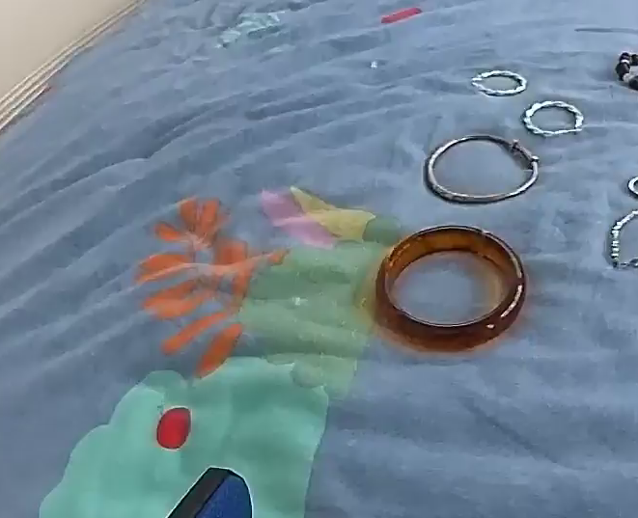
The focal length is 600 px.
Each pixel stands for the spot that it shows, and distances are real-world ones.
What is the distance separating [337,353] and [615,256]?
0.497 ft

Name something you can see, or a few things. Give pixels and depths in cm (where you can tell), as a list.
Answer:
- amber bangle (452,292)
- blue bedspread (490,514): 20.3 cm
- thin silver hoop (483,169)

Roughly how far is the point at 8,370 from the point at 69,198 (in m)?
0.169

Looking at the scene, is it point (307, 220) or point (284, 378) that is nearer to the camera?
point (284, 378)

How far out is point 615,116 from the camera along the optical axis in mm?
371

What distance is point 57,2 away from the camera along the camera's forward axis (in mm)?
1164

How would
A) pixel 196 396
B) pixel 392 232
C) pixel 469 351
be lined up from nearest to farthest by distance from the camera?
pixel 469 351, pixel 196 396, pixel 392 232

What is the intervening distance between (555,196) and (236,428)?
0.219 meters

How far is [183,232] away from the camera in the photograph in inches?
15.22

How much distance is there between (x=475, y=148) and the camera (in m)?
0.377

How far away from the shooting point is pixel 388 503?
21.8 centimetres

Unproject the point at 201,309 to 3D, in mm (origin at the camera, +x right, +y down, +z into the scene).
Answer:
(-67, 27, 328)

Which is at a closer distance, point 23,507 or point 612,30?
point 23,507

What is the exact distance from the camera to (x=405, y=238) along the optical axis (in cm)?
32.3

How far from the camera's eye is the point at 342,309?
0.991 ft

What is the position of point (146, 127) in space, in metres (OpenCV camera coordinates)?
(-0.159, -0.115, 0.508)

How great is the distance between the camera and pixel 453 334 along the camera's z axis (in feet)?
0.885

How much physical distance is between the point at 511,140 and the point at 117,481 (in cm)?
31.3
